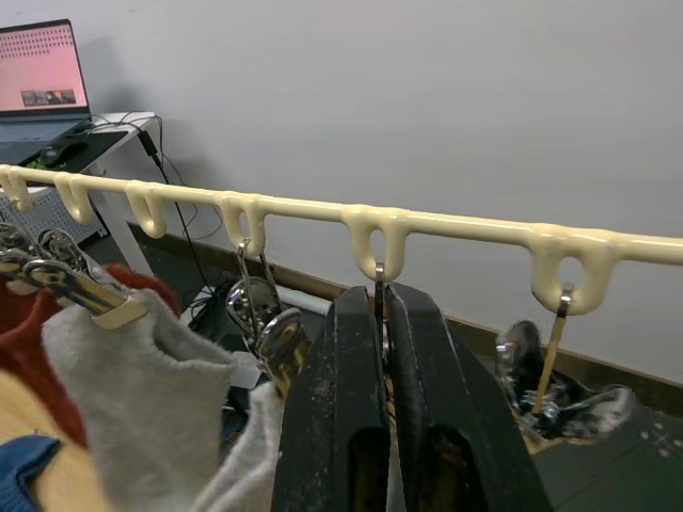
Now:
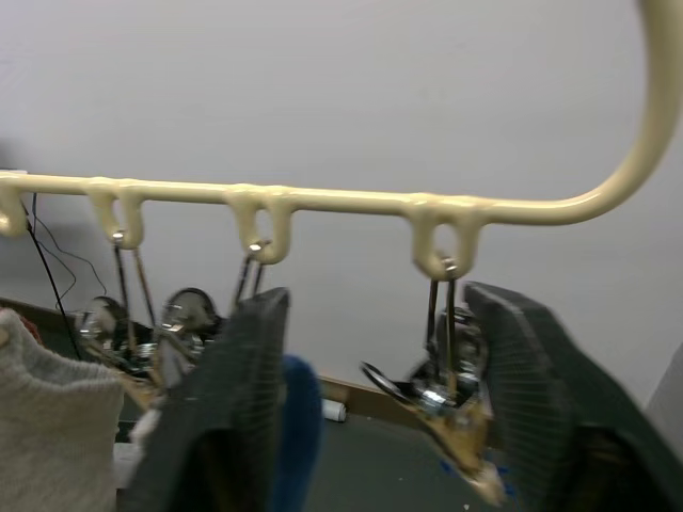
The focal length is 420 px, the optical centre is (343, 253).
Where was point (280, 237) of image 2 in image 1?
moved
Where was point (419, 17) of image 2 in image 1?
out of view
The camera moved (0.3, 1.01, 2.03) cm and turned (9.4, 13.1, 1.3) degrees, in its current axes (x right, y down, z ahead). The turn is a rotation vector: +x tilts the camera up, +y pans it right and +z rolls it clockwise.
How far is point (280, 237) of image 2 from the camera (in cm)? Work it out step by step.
Same point in image 1: it moved, so can't triangulate
Depth ~ 14.4 cm
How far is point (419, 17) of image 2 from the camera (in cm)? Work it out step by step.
Same point in image 1: out of view, so can't triangulate
Depth ~ 69.2 cm
